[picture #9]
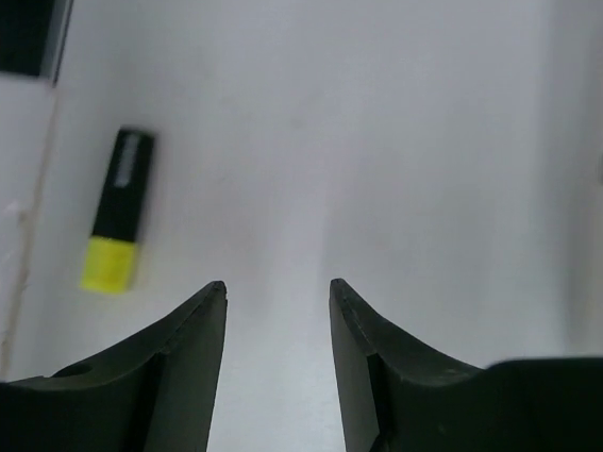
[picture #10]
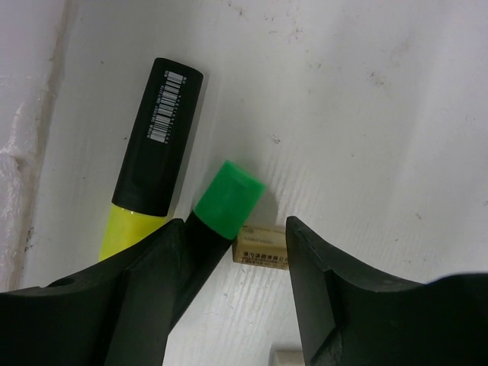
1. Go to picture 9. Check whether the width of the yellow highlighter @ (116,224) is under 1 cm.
No
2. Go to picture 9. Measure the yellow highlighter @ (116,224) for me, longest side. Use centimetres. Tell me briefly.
The length of the yellow highlighter @ (116,224) is about 10.6 cm.
